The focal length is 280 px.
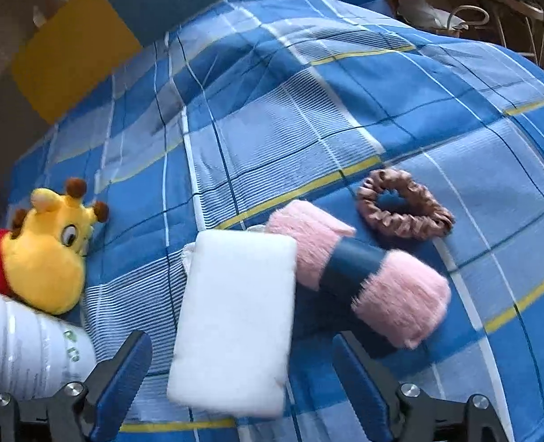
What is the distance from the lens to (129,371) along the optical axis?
0.247 feet

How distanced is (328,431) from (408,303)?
9.1 centimetres

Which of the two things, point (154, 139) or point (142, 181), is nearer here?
point (142, 181)

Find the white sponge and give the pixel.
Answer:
[234, 320]

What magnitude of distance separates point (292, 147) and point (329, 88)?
8.8cm

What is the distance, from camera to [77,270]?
22.2cm

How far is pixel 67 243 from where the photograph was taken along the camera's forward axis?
0.712 ft

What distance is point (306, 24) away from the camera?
0.316 m

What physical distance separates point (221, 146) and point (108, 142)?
27.8 centimetres

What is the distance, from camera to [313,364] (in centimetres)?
15.4

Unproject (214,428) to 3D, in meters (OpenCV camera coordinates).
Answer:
(-0.036, 0.141, 0.145)

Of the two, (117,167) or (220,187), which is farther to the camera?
(117,167)

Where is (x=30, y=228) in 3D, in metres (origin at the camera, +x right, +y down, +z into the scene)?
(-0.236, -0.002, 0.192)

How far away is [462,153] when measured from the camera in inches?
7.64

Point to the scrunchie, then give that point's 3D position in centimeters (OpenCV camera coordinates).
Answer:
[403,209], at (9.7, -1.1, 18.6)

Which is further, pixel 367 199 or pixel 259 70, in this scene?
pixel 259 70

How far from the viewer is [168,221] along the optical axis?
25.4cm

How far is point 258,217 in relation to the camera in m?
0.221

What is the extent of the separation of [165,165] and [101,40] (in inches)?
22.29
